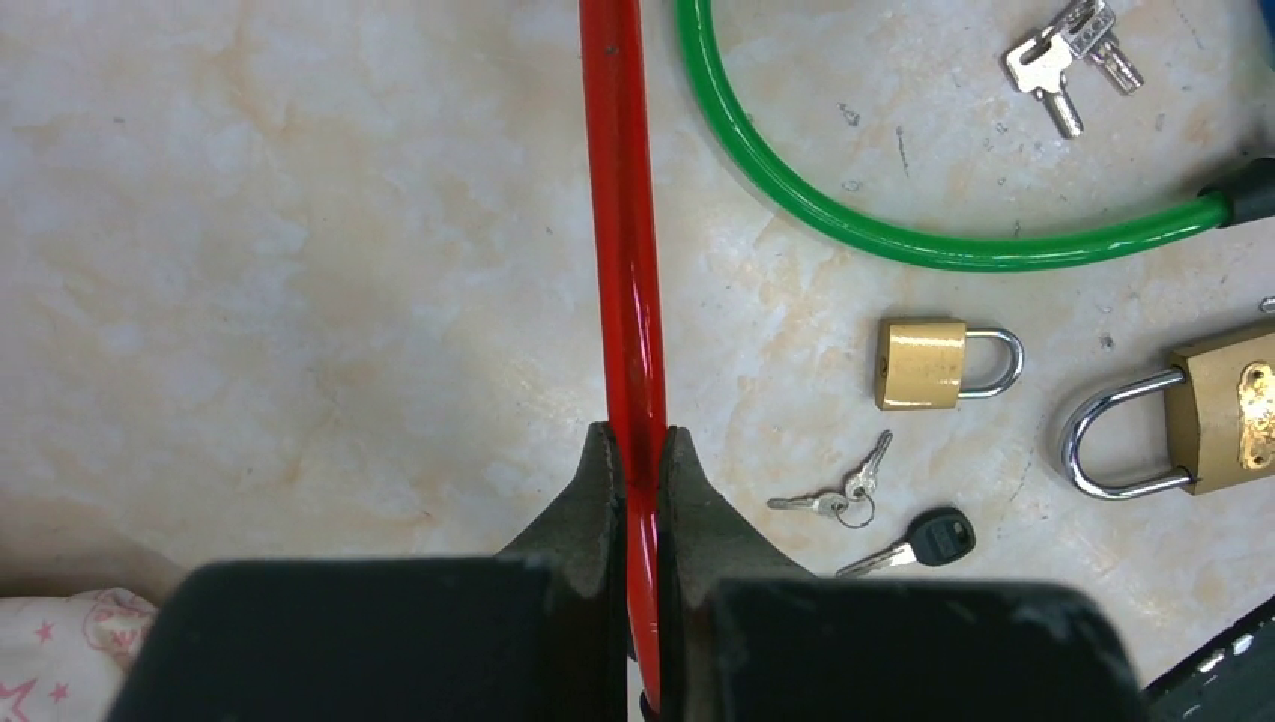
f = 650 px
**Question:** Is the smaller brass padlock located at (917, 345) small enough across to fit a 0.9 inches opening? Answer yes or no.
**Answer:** no

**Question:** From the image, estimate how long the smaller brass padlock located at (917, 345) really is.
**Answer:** 2.4 inches, roughly.

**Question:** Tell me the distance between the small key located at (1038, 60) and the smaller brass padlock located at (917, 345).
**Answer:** Close to 4.3 inches.

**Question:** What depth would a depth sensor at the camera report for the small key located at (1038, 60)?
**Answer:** The camera is 9.0 inches from the small key located at (1038, 60).

